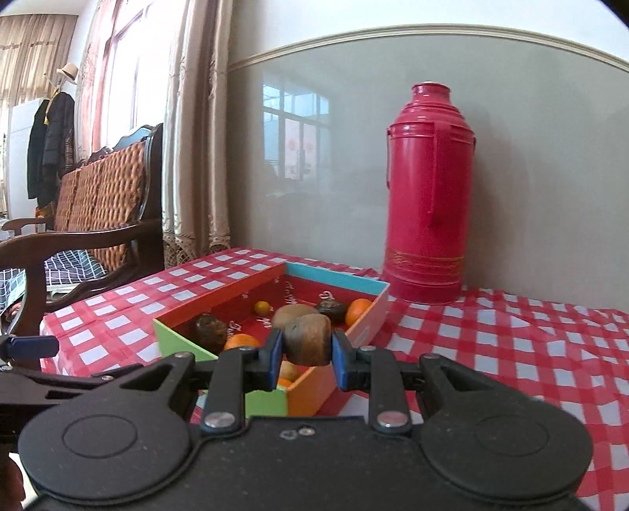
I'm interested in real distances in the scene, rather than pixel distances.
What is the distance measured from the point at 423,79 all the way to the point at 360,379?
24.04 inches

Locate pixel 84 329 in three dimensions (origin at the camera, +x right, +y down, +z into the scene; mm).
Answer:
(-314, 89, 319)

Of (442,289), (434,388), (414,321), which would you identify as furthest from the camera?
(442,289)

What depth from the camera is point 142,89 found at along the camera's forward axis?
112.5 centimetres

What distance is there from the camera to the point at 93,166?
111.0 centimetres

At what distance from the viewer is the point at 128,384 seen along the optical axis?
6.6 centimetres

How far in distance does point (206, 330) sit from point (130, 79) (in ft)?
5.551

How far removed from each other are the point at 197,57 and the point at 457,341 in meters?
0.878

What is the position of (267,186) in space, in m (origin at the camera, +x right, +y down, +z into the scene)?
(-0.102, -0.207, 0.741)

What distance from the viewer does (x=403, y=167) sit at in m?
0.417

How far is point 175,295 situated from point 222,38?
2.316ft

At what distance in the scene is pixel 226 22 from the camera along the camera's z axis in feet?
1.963

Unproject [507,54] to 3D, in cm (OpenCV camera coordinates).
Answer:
(40.2, -42.5, 36.1)

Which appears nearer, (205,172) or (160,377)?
(160,377)

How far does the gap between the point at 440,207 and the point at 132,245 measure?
33.15 inches

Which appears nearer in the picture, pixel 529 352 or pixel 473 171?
pixel 529 352

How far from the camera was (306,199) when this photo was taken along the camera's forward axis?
0.689m

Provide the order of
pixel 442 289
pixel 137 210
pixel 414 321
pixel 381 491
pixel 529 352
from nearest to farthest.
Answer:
pixel 381 491 < pixel 529 352 < pixel 414 321 < pixel 442 289 < pixel 137 210

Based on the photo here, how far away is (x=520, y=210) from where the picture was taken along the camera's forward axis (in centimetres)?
44.3

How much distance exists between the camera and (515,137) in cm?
41.3

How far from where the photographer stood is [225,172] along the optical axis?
2.438ft

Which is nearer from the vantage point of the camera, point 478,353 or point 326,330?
point 326,330

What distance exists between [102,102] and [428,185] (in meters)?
2.132
